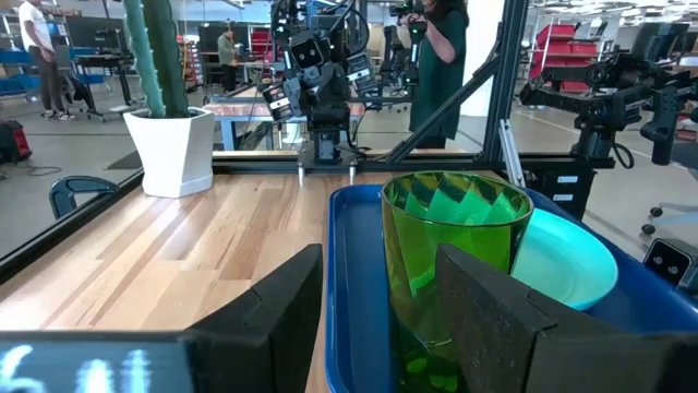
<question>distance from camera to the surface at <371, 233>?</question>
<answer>Looks like 0.51 m.</answer>
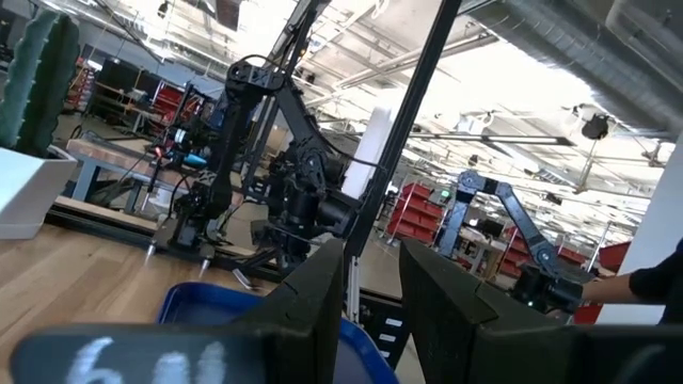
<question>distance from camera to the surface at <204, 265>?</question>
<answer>Looks like 0.72 m.</answer>
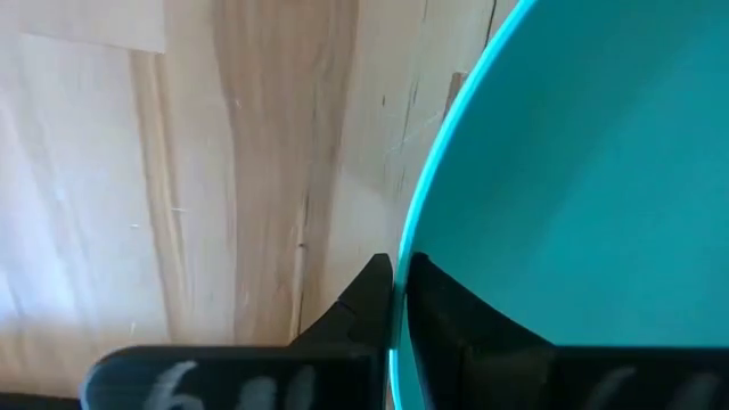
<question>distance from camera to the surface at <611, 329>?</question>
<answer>Looks like 0.15 m.</answer>
